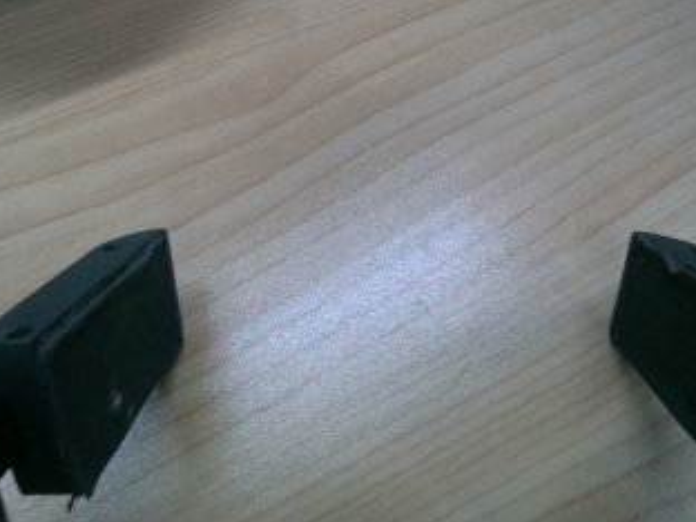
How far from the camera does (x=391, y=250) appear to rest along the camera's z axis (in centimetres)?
10.7

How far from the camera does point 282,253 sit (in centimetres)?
10.7

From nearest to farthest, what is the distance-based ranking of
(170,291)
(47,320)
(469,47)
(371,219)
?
(47,320) < (170,291) < (371,219) < (469,47)

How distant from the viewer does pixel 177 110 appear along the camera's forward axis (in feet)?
0.40

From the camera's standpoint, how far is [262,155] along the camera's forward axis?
0.384 feet

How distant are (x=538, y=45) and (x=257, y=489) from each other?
129 millimetres

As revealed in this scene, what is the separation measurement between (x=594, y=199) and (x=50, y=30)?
0.489 ft

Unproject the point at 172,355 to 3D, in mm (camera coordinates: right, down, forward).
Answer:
(-33, 18, 94)

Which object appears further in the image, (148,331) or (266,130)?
(266,130)

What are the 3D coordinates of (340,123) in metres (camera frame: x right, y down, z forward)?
(-0.002, -0.034, 0.121)

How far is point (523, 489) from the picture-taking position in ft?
0.29

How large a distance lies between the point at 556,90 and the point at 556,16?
0.091 ft

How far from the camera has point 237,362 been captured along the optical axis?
0.320ft

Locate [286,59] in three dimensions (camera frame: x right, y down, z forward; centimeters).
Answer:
(-1.6, -5.4, 12.9)

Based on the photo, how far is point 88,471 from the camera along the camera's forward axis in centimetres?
6.7

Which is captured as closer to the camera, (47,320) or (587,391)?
(47,320)

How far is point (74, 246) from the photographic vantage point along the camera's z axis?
10.8 cm

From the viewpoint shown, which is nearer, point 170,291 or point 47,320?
point 47,320

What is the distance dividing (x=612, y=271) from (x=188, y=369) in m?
0.09

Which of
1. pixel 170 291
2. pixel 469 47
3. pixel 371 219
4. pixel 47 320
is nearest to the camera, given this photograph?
pixel 47 320

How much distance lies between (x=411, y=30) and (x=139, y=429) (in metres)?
0.12

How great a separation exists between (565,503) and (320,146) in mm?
91

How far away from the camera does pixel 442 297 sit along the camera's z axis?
0.10 meters
